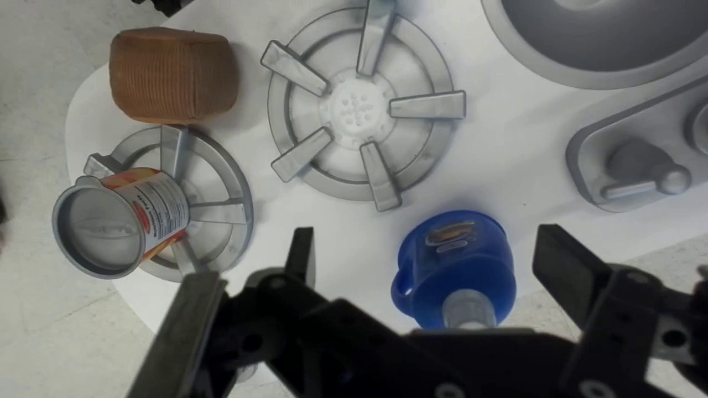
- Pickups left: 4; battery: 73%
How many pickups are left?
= There are 4 pickups left.
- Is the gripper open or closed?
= It is open.
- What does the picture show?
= It shows a black robotic gripper over a white toy kitchen surface with grey burners, a labelled can, a brown block and a blue object with a handle.
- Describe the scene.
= A white toy kitchen top with two grey burners, part of a grey sink and a grey faucet-like fixture is seen from above. A can with a printed label rests on one burner, with a brown ridged block beside it, and a blue object with a handle is near the gripper. A pale tiled floor shows around the edges.
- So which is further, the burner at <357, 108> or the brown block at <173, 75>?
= burner
